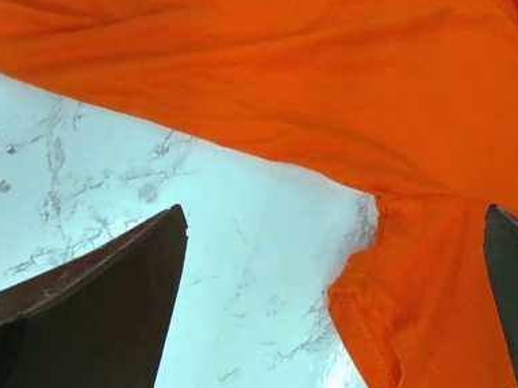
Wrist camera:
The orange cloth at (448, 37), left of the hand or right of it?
Right for the orange cloth.
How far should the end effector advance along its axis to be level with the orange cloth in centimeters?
About 24.6 cm along the axis.
